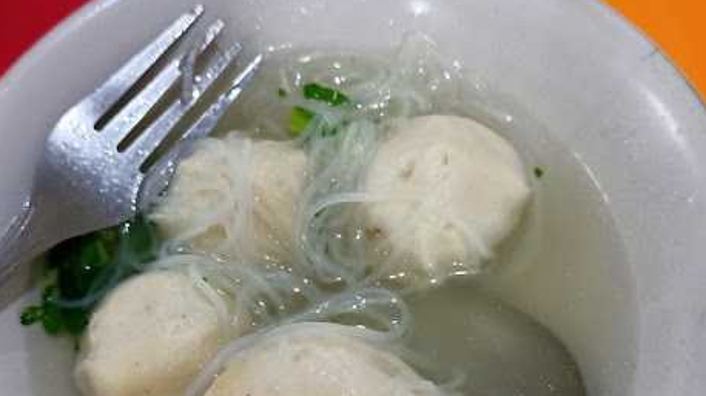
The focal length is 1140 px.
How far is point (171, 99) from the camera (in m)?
0.254
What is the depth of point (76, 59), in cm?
24.2
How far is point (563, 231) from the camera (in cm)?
25.5
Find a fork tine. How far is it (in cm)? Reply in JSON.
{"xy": [190, 139], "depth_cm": 25.8}
